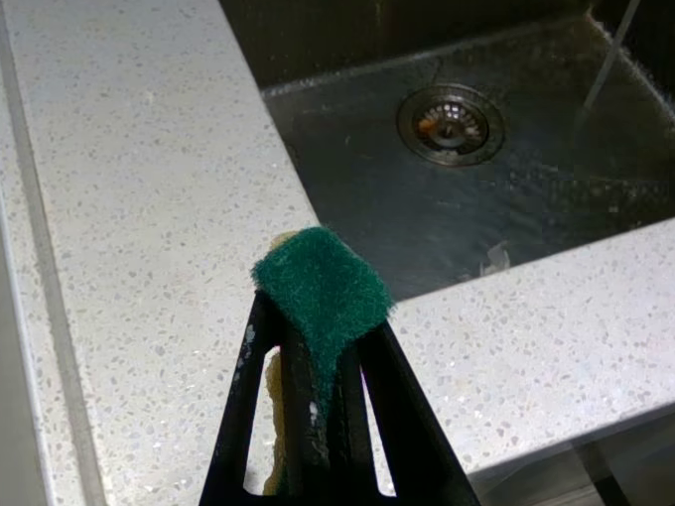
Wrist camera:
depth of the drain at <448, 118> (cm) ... 72.0
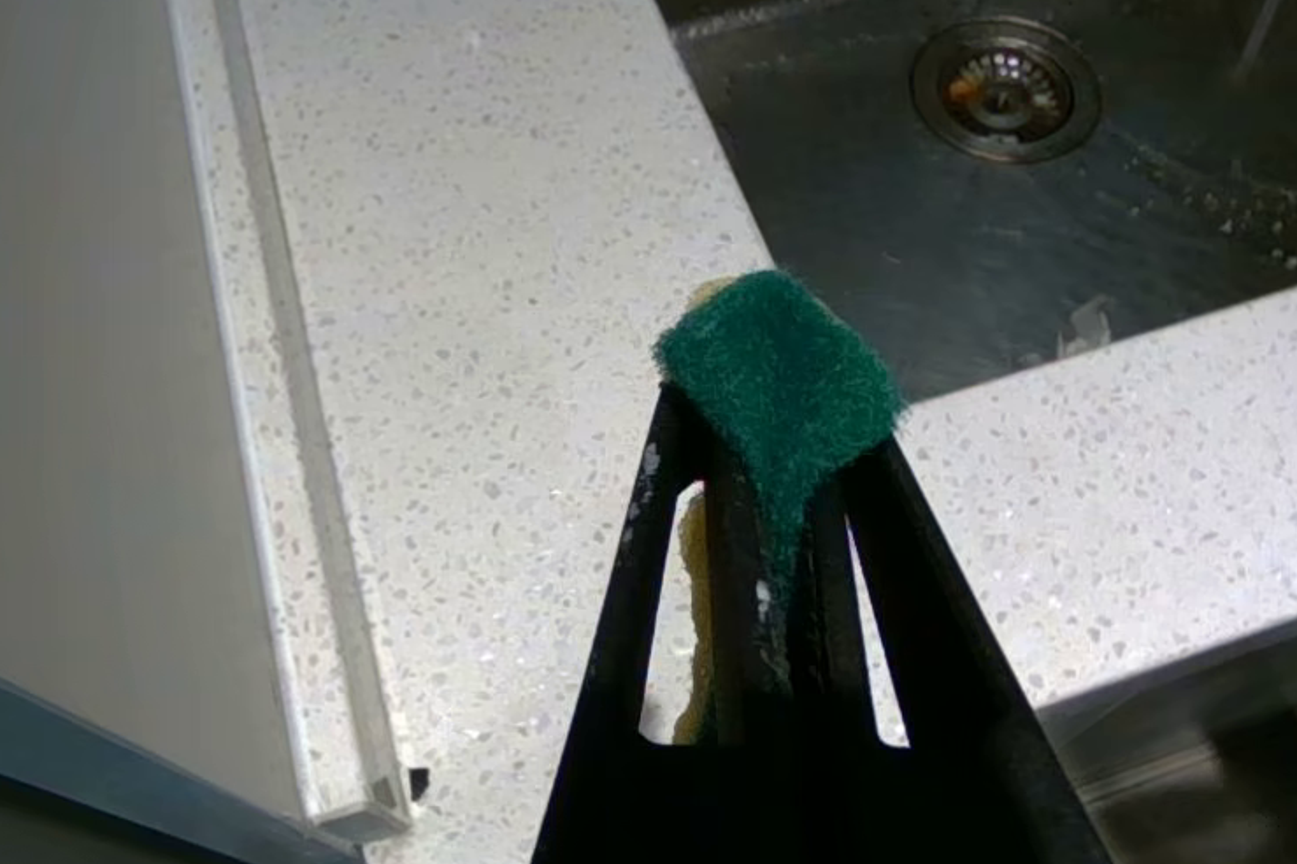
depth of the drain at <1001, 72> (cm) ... 72.3
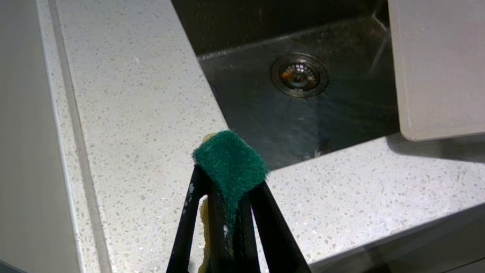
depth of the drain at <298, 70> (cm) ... 72.2
